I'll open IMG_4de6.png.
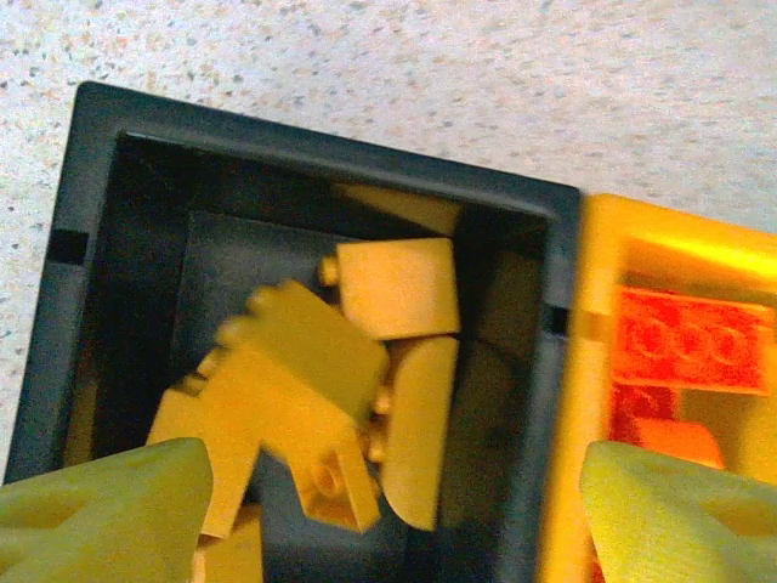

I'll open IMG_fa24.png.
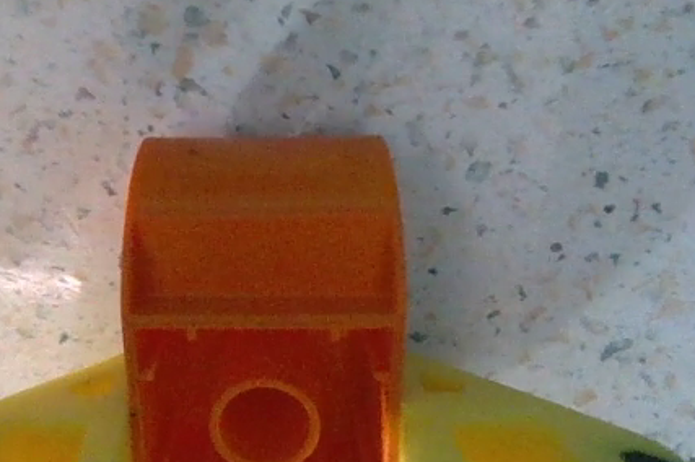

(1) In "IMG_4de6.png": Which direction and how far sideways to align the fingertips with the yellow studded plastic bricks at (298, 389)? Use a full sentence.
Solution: To line the gripper up with the yellow studded plastic bricks at (298, 389), it needs to move 2.6 cm left.
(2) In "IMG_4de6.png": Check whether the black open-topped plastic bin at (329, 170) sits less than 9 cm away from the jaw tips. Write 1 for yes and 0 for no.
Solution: 1
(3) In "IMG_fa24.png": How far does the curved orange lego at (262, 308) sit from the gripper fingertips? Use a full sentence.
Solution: The curved orange lego at (262, 308) lies roughly 2.8 cm from the fingertips.
